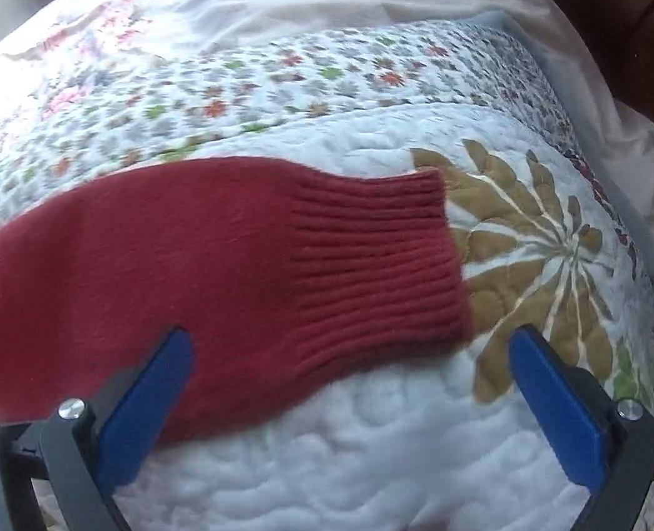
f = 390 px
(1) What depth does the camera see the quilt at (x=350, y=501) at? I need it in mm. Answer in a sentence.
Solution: That's 120 mm.
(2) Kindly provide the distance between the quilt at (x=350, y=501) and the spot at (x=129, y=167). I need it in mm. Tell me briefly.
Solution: ~170 mm
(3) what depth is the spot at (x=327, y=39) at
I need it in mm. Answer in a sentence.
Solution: The depth is 210 mm.
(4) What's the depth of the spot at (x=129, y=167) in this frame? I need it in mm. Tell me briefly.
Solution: 161 mm.
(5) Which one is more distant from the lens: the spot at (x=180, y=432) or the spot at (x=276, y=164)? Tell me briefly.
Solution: The spot at (x=276, y=164), I'd say.
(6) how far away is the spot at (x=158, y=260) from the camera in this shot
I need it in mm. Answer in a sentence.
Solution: It's roughly 143 mm from the lens.
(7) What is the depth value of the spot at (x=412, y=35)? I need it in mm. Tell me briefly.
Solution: 225 mm or so.
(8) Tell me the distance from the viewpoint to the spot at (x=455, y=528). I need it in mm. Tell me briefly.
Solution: Somewhere near 112 mm.
